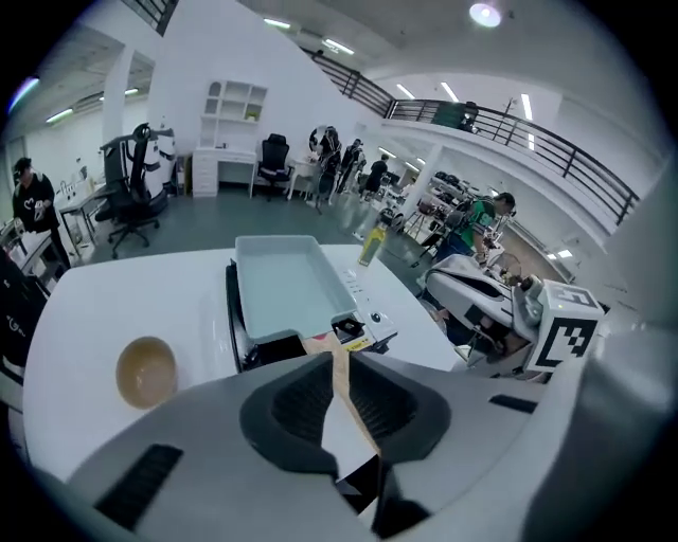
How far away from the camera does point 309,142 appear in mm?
2629

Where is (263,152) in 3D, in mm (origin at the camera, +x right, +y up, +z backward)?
(-1346, 2161, -2332)

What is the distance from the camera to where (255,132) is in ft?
6.76

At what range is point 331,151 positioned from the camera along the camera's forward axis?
2366mm

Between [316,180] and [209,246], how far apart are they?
2.16 meters

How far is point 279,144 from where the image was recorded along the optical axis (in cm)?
236.4

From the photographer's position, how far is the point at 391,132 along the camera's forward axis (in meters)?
3.66

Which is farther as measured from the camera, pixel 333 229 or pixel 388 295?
pixel 333 229

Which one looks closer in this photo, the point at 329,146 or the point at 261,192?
the point at 329,146

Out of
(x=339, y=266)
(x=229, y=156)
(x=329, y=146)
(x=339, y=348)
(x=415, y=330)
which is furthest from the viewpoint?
(x=329, y=146)

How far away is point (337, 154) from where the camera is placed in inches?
96.19

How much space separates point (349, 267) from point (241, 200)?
2.71 m

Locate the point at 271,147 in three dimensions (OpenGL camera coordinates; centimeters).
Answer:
(-119.4, 225.8, -233.0)

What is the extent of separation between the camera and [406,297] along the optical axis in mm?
536

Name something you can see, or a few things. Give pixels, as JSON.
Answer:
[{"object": "handle", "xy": [340, 364]}]

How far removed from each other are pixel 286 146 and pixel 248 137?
2.335 feet

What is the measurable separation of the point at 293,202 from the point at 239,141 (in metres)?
1.51

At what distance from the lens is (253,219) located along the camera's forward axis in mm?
2067
